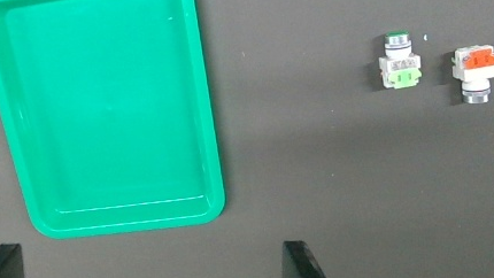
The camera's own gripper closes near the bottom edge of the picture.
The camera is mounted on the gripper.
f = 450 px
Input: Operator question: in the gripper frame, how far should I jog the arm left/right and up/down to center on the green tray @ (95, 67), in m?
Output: 0.100 m to the left and 0.073 m up.
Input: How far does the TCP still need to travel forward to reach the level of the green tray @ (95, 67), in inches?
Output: Around 15.9 in.
